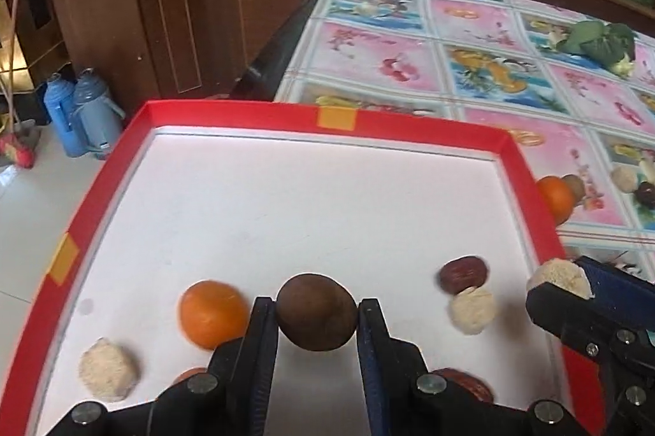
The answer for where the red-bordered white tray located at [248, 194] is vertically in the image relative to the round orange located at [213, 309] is up.
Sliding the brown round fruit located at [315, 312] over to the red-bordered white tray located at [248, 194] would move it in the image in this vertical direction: up.
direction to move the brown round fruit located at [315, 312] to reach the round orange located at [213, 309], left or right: left
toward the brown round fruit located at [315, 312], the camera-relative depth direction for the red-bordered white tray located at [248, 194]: closer
